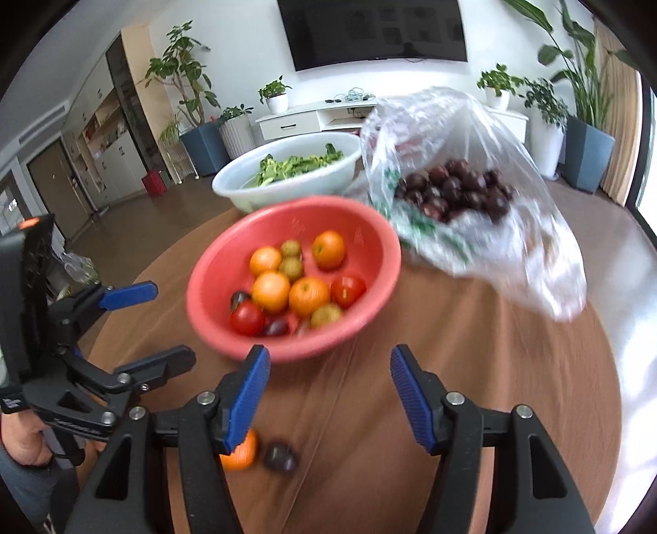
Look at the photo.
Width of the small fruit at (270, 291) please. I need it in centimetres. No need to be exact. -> 3cm.
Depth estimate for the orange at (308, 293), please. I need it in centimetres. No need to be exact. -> 22cm.
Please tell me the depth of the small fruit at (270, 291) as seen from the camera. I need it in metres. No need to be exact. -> 0.22m.
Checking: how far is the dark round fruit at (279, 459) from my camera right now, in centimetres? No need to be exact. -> 14cm.
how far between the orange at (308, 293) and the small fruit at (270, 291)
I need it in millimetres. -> 37mm.
